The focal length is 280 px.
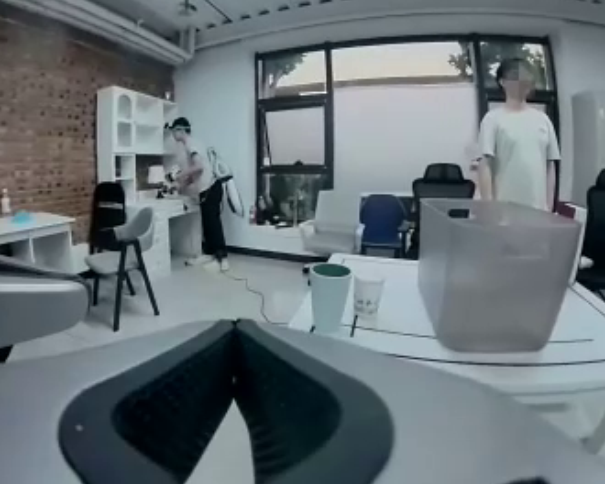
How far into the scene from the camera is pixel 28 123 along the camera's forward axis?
4.571 feet

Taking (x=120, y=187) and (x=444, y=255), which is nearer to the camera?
(x=444, y=255)

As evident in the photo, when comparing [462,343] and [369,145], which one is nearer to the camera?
[462,343]

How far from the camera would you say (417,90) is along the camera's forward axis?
272.5 cm

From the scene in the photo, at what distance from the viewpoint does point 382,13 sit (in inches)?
87.44

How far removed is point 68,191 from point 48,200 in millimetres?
221

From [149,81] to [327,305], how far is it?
11.134 feet

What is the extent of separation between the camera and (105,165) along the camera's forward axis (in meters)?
2.10

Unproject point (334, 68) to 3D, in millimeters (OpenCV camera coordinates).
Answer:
(451, -1986, 2862)

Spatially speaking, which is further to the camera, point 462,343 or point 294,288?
point 294,288

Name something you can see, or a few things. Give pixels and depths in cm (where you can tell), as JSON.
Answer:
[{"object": "basket", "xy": [495, 272]}, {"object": "teal cup", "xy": [329, 296], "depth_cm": 53.4}, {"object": "white cup", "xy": [369, 296], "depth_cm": 59.8}]

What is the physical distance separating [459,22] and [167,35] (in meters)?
3.48

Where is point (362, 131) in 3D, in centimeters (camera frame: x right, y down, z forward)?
(70.5, -121.6, 297.0)

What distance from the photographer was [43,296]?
0.295ft

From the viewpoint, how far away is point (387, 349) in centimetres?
49.9

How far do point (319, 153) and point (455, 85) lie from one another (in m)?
1.71

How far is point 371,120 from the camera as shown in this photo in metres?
2.92

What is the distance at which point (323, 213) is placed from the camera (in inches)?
114.02
